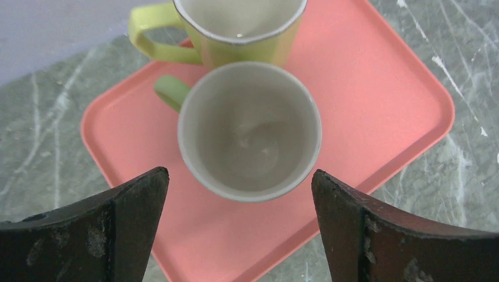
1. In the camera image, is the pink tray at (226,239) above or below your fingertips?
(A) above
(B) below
B
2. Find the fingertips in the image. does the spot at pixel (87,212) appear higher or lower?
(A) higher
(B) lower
B
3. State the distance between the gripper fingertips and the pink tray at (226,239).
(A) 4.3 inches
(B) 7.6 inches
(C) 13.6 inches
A
